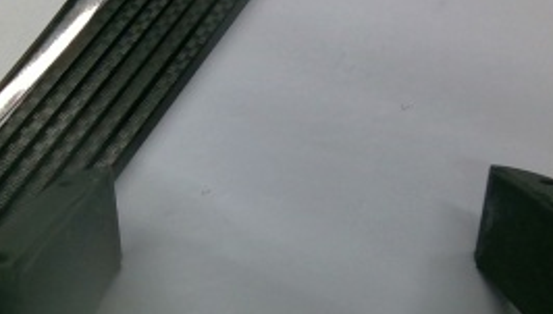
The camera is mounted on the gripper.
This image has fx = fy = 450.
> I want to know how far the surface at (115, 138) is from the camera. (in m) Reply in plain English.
The surface at (115, 138) lies at roughly 0.11 metres from the camera.
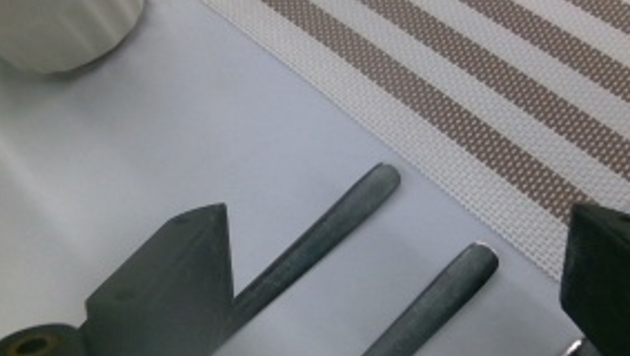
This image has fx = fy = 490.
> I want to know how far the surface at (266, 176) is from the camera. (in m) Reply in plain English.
The surface at (266, 176) lies at roughly 0.15 metres from the camera.
